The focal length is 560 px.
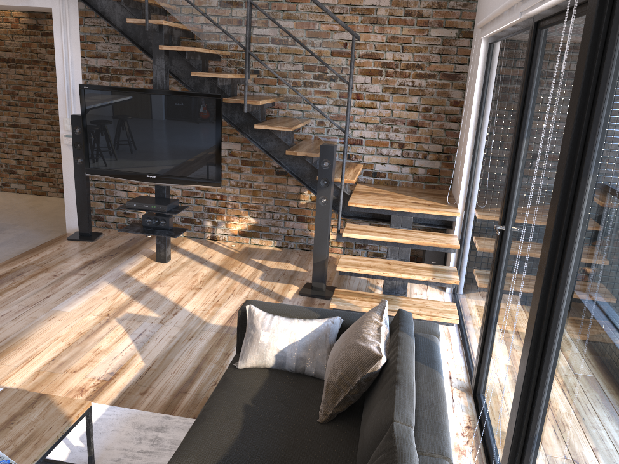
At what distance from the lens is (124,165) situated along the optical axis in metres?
4.71

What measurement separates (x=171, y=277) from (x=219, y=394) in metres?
2.42

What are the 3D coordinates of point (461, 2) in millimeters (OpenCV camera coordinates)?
(1287, -1953, 4817)

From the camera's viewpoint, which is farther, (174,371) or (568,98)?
(174,371)

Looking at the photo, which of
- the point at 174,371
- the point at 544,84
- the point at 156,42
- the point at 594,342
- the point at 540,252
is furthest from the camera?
the point at 156,42

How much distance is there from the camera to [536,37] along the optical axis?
106 inches

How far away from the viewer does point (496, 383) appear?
9.18 ft

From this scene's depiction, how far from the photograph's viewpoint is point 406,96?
509 cm

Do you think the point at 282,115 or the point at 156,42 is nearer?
the point at 156,42

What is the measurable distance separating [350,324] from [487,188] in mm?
1515

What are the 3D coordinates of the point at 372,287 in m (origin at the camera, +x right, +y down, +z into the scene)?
(0.54, 0.47, 4.77)

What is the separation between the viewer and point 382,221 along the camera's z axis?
4.88m

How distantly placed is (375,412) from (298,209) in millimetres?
3646

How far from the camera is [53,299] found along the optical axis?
4.15 metres

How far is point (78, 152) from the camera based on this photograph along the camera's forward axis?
5335 mm

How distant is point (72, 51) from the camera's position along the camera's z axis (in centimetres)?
551

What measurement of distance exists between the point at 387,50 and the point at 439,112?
718 millimetres

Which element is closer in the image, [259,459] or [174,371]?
[259,459]

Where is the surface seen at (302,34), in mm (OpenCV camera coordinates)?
(-54, -1457, 4175)

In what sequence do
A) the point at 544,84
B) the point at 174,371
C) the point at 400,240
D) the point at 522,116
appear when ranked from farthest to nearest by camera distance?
1. the point at 400,240
2. the point at 174,371
3. the point at 522,116
4. the point at 544,84

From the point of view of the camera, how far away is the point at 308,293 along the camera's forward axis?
4516 mm

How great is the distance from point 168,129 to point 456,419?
3.08 meters

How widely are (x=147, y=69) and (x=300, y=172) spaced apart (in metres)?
1.86
